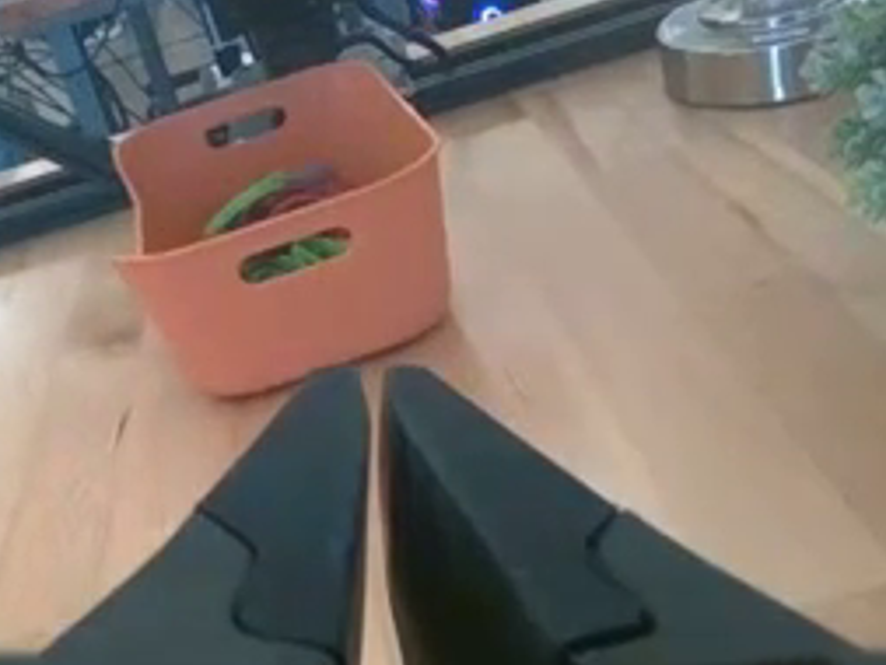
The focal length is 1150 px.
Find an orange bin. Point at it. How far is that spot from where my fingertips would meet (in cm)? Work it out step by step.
Where the fingertips would meet: at (391, 440), depth ≈ 10.9 cm
Orange bin: at (257, 330), depth ≈ 46.7 cm
Ahead = object depth - fingertip depth = 46.7 - 10.9 = 35.8 cm
Right of the fingertips ≈ -2.0 cm
Down from the fingertips ≈ 1.7 cm
Total distance = √(ahead² + right² + down²) = √(35.8² + (-2.0)² + 1.7²) = 35.9 cm
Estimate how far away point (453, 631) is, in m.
0.083
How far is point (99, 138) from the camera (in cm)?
77.3
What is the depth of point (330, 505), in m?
0.075
